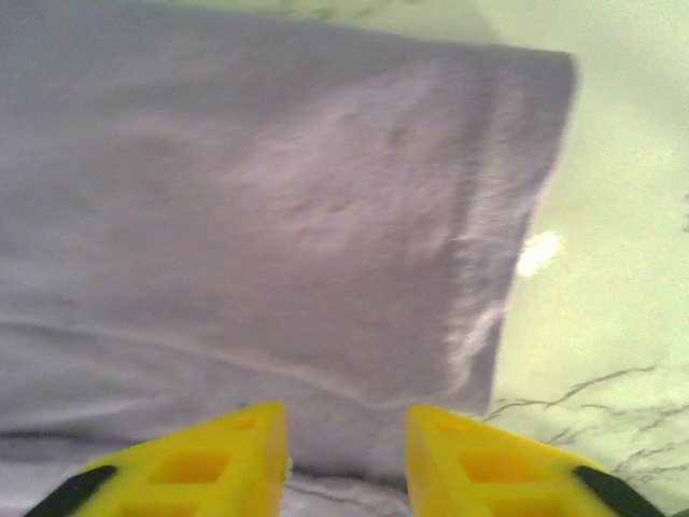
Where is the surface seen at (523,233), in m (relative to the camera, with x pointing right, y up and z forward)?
(0.055, 0.009, 0.130)

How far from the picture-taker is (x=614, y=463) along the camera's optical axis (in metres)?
0.154

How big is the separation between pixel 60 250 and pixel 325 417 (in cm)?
10.6

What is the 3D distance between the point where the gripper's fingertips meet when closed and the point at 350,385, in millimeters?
55

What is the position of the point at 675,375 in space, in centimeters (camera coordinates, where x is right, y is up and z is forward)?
(11.2, -3.8, 14.2)

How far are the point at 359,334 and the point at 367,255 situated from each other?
0.028 metres

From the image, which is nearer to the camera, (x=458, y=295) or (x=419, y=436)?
(x=419, y=436)

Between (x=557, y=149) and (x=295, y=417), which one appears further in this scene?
(x=295, y=417)

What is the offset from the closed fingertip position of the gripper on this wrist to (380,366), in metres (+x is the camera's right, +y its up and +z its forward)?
(0.012, 0.000, 0.052)

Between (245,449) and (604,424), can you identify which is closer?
(245,449)

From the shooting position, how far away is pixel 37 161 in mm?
129

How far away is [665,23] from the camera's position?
0.112 meters

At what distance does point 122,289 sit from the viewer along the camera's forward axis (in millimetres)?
140

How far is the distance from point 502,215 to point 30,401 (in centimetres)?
17.9

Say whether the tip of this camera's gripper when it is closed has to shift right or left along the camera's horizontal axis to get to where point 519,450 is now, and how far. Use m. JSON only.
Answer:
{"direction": "right", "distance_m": 0.028}

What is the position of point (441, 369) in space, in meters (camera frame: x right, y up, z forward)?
(0.033, -0.037, 0.145)

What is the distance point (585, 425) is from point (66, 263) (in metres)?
0.187

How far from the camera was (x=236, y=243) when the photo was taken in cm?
13.5

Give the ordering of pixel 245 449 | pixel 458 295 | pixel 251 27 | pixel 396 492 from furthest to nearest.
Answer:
1. pixel 396 492
2. pixel 458 295
3. pixel 251 27
4. pixel 245 449

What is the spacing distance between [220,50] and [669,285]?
15.4 cm

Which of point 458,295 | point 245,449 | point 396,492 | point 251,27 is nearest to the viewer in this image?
point 245,449

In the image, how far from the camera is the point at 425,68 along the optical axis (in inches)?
4.59

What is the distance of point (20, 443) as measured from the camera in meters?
0.161

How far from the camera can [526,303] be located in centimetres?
13.7

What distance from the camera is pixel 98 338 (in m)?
0.146

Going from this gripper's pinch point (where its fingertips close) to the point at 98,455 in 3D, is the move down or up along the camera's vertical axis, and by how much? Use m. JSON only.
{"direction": "down", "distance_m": 0.038}

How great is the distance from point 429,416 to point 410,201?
0.067m
